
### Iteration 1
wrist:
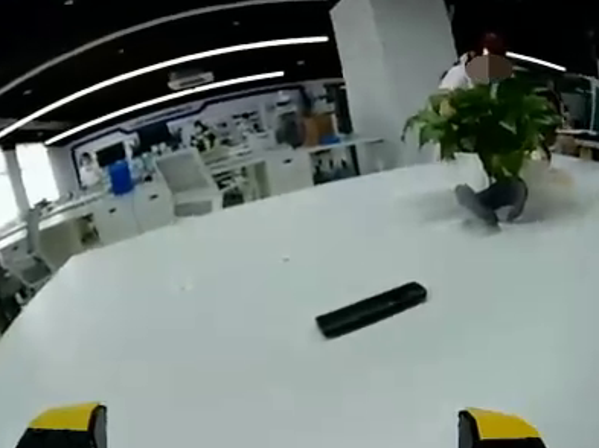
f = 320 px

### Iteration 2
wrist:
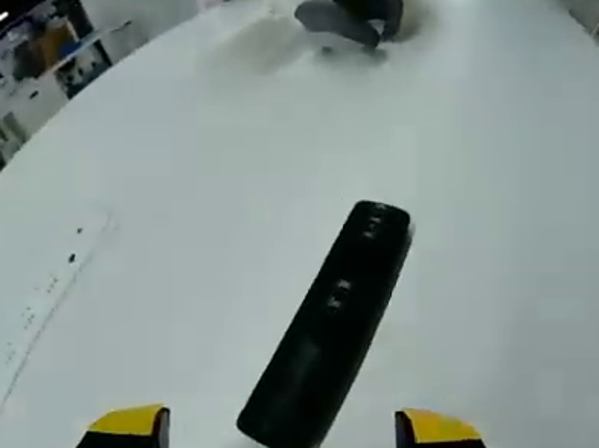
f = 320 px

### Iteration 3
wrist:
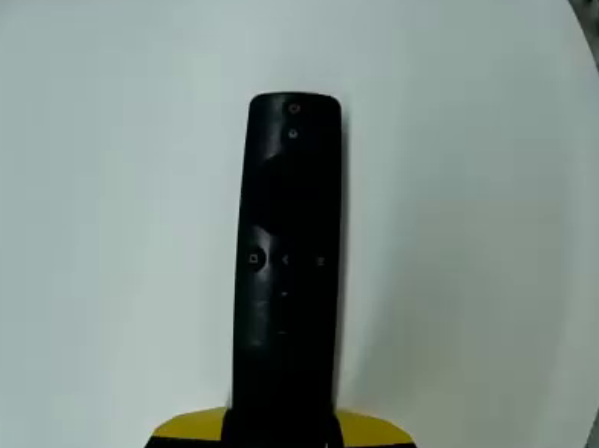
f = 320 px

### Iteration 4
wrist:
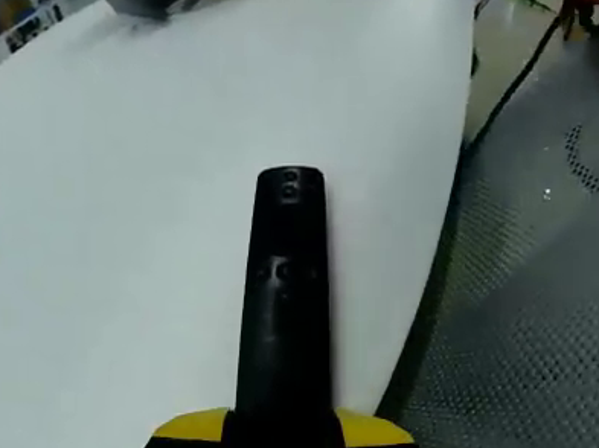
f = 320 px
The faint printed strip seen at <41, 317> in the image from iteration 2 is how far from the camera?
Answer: 0.215m
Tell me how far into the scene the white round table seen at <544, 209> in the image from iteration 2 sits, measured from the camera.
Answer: 0.186m
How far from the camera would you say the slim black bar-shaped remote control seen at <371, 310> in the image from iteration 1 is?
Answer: 0.384m
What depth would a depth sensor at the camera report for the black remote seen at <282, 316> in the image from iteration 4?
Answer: 0.117m
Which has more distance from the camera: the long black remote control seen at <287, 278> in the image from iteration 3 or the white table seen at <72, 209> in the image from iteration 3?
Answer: The white table
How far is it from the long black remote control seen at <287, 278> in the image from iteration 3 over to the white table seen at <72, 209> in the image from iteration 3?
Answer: 0.116m
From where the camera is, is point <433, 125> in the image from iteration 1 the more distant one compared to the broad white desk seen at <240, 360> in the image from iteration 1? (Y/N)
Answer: Y
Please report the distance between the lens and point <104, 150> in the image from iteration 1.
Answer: 3.970m
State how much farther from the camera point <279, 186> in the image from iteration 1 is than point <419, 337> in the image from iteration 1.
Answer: 2.451m
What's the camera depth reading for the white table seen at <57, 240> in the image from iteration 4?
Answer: 0.173m
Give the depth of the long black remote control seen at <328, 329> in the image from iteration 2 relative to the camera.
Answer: 0.158m
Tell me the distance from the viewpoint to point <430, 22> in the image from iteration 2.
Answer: 0.435m
